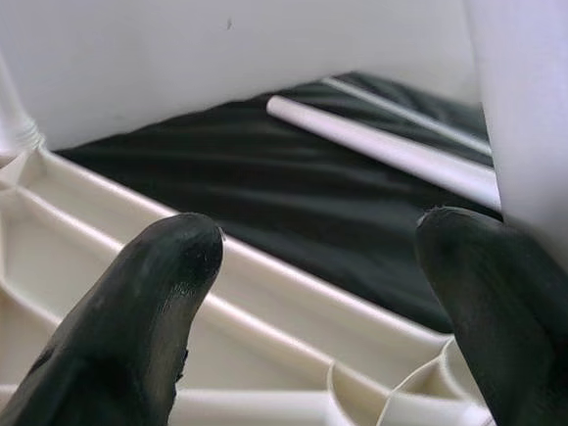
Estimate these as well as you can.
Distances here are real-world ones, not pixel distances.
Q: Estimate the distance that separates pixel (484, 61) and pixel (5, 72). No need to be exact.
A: ~424 millimeters.
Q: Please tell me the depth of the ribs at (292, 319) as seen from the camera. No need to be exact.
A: ~268 millimeters.
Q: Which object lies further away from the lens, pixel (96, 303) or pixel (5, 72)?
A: Pixel (5, 72).
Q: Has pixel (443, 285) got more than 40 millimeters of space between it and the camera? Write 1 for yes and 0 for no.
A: 1
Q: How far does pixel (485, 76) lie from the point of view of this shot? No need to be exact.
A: ~81 millimeters.
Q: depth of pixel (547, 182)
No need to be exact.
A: ~76 millimeters.
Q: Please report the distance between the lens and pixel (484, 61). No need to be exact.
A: ~80 millimeters.
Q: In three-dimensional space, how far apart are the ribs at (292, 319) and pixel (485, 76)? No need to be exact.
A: ~215 millimeters.
